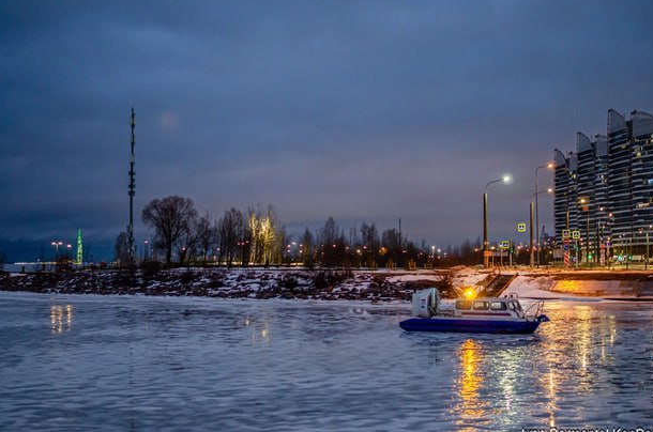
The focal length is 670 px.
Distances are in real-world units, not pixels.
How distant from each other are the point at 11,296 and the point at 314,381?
64731mm

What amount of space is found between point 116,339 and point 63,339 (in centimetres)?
239

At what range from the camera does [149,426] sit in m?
14.2

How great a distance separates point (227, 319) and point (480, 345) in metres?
18.5

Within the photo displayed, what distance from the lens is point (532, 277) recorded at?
2757 inches

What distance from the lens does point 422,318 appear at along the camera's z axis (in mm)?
35149

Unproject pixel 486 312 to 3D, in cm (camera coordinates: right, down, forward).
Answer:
(835, 506, 3491)

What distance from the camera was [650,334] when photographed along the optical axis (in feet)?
102

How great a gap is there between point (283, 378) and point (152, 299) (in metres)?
48.7

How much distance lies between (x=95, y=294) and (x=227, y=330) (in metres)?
49.6

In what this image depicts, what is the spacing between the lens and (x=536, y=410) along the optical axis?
50.9ft

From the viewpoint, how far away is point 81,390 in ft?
60.0

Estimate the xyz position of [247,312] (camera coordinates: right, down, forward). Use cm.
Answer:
(-561, 692, 4768)

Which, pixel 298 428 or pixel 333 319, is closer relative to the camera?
pixel 298 428

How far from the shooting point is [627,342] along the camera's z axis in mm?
27970

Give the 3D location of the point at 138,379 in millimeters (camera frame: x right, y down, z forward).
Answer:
(-5677, 4936, 20192)

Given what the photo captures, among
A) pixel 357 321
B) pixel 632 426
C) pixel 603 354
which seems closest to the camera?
pixel 632 426

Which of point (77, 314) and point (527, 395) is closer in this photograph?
point (527, 395)

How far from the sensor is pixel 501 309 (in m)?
34.8

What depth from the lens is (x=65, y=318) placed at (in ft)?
142

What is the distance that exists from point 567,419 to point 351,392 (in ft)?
18.4

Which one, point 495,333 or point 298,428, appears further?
point 495,333

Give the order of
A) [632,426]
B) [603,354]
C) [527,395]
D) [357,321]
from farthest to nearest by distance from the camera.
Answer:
1. [357,321]
2. [603,354]
3. [527,395]
4. [632,426]
